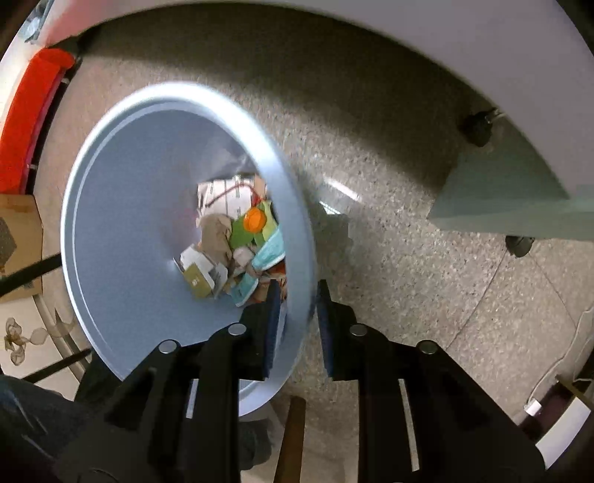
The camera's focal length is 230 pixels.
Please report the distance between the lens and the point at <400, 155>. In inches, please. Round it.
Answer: 10
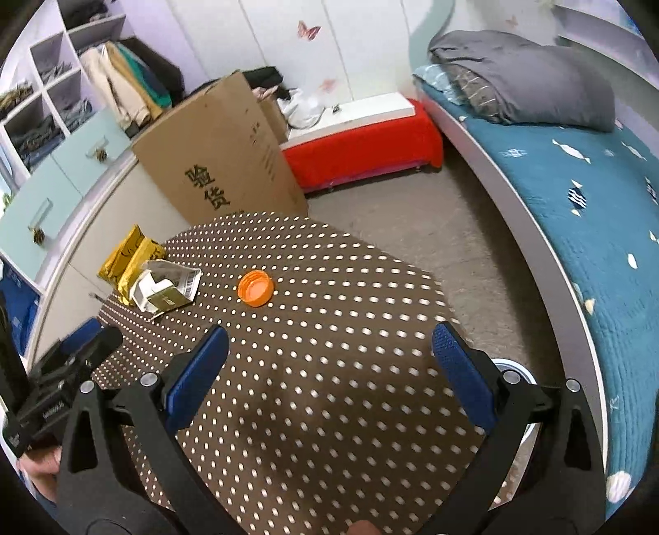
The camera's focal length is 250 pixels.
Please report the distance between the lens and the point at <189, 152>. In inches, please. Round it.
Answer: 30
